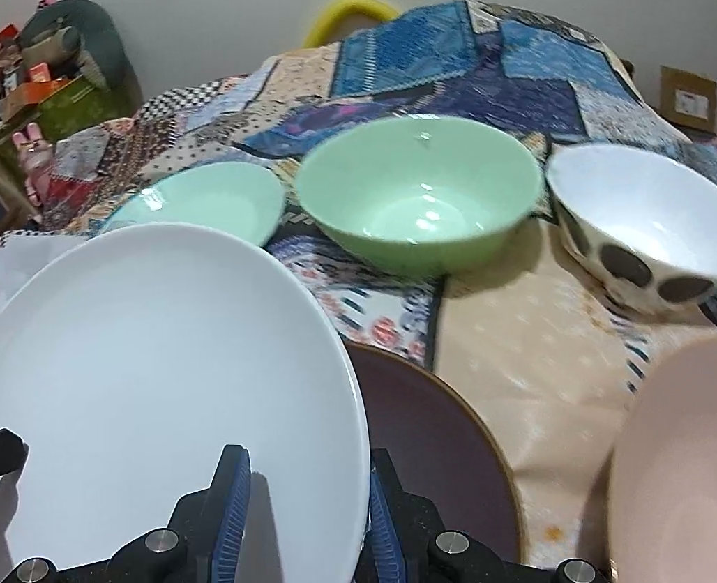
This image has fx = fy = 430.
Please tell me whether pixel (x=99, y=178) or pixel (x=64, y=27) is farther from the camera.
pixel (x=64, y=27)

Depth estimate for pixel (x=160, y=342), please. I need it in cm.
14.3

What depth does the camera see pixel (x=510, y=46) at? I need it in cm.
56.3

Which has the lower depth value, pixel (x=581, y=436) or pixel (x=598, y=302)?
pixel (x=581, y=436)

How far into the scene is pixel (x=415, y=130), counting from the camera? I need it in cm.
29.8

